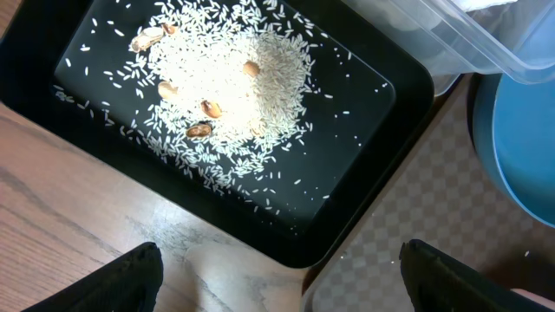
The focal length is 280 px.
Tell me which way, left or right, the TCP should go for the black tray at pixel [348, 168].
For the black tray at pixel [348, 168], it's right.
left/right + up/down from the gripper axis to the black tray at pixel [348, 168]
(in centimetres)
Move the gripper 6.3 centimeters right and 5.0 centimeters down.
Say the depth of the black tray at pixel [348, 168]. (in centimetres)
About 25.5 centimeters from the camera.
